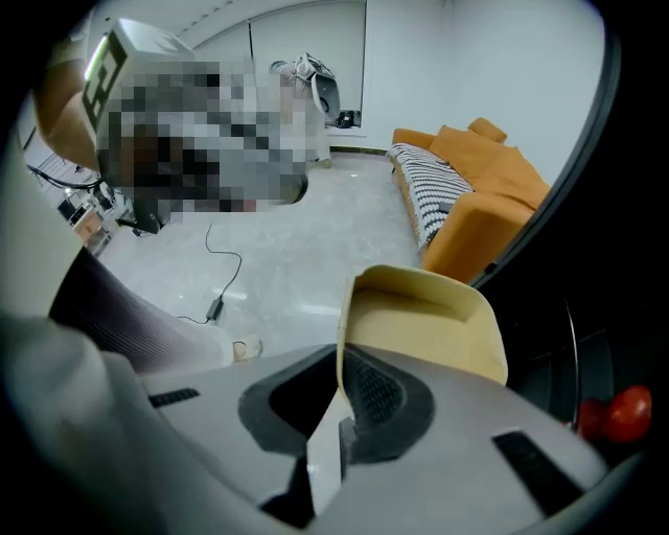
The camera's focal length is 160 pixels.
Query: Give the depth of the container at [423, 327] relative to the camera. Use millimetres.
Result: About 143 mm.
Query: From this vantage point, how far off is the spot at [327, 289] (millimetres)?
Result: 758 mm or so.
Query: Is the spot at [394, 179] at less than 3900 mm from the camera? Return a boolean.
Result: True
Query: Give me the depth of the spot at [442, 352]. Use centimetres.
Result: Approximately 13.5 cm.
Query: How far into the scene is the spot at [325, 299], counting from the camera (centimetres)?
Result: Roughly 72.5 cm.
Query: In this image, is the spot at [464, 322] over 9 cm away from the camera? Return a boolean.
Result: True
